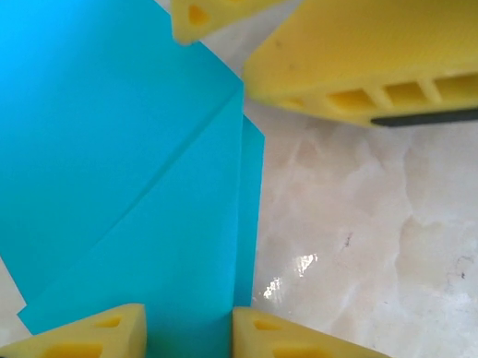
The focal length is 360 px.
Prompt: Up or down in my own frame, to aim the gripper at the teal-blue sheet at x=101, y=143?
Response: up

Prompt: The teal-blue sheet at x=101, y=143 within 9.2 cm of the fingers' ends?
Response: yes

